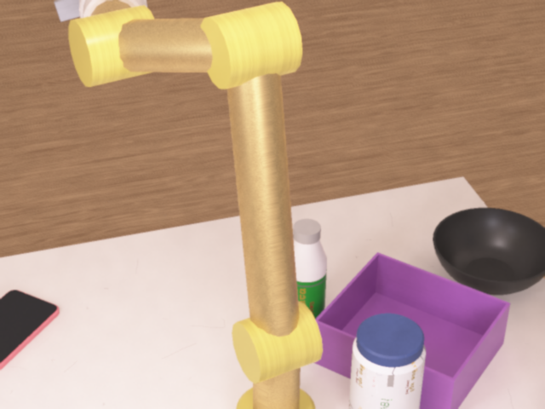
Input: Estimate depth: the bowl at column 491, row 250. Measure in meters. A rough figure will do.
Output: 1.4
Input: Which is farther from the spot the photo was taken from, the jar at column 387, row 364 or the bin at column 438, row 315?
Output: bin
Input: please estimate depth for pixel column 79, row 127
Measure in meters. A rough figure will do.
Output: 3.3
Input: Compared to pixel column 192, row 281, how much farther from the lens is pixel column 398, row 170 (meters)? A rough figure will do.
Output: 1.7
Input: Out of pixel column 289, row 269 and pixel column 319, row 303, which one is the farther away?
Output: pixel column 319, row 303
